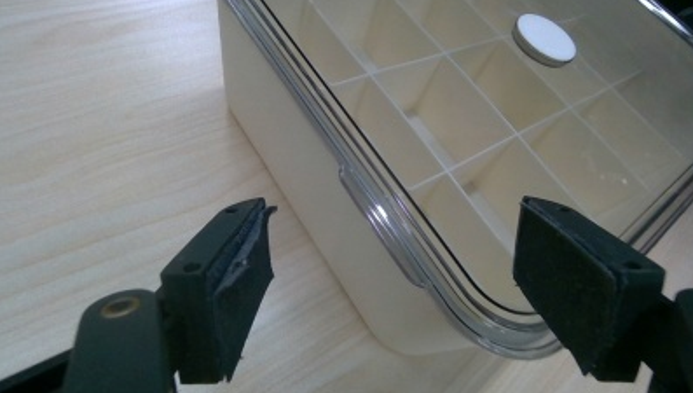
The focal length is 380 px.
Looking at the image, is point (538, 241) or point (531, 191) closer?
point (538, 241)

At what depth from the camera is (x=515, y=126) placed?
10.13 inches

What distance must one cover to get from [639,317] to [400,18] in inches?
8.32

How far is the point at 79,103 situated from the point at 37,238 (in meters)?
0.074

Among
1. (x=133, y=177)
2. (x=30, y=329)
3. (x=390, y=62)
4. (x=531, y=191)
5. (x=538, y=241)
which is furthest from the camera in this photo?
(x=390, y=62)

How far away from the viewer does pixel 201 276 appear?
6.6 centimetres

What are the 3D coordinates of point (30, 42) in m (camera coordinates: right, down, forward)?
(-0.167, -0.081, 0.204)

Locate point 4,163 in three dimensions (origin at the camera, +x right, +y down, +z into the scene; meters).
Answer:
(-0.152, -0.015, 0.171)

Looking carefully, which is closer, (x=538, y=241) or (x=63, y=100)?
(x=538, y=241)

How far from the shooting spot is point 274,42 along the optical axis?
0.138 metres

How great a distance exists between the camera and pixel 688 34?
25.2 centimetres

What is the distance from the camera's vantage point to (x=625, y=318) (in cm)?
6.5

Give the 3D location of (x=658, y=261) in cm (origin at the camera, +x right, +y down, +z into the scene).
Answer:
(21.7, 4.5, 25.6)

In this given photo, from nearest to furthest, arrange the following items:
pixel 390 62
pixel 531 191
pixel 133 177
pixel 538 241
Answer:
pixel 538 241
pixel 133 177
pixel 531 191
pixel 390 62

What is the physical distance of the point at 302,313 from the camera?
174 millimetres

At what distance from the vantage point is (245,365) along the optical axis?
0.157 m

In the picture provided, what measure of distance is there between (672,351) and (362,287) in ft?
0.365

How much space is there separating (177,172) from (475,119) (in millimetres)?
164

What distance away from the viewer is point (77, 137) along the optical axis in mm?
186

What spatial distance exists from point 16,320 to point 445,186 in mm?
181

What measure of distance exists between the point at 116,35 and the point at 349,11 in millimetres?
138

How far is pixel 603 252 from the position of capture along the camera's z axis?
7.0cm

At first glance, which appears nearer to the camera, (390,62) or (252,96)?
(252,96)
